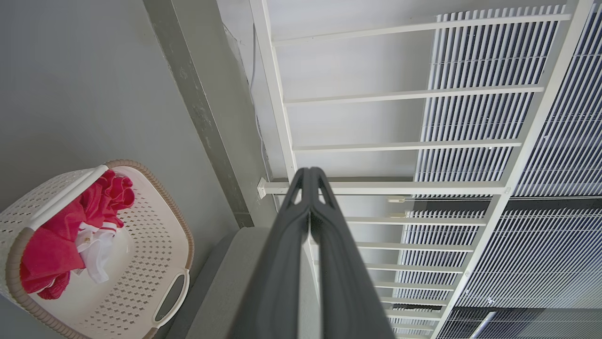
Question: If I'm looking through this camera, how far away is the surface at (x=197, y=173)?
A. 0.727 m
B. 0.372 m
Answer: A

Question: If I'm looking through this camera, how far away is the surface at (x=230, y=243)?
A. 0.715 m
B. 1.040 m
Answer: A

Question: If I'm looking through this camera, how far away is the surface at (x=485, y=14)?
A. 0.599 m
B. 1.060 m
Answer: A

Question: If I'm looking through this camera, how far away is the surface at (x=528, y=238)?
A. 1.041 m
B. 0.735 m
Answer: A

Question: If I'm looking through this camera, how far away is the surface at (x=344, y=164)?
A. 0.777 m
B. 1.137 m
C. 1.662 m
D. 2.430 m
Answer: B

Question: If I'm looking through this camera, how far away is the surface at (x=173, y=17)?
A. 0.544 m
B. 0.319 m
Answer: A

